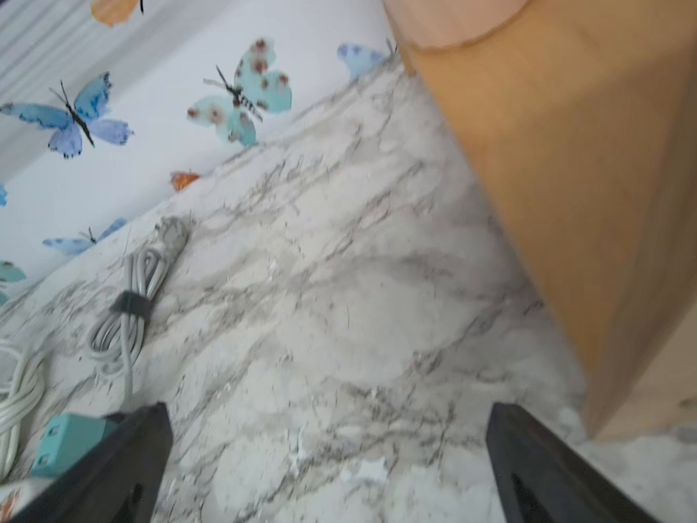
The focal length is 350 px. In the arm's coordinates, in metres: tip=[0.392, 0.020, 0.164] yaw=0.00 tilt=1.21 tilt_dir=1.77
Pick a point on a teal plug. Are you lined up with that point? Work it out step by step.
Teal plug: pixel (73, 434)
Where the gripper would land if lowered vertically: (446, 491)
Gap right in the picture ≈ -0.258 m
Gap up in the picture ≈ 0.035 m
Picture right, in the arm's axes = (cos(yaw), sin(yaw)) = (cos(0.00), sin(0.00)) = (1.000, 0.000)
Picture up, in the arm's axes = (-sin(yaw), cos(yaw)) = (0.000, 1.000)
Move = gap right * picture right + gap up * picture up = -0.258 * (1.000, 0.000) + 0.035 * (0.000, 1.000) = (-0.258, 0.035) m
Target = tip + move = (0.392, 0.020) + (-0.258, 0.035) = (0.134, 0.055) m
Length of the move = sqrt((-0.258)^2 + 0.035^2) = 0.260 m
Lined up (within 0.02 m)? 0.260 >= 0.02, so no
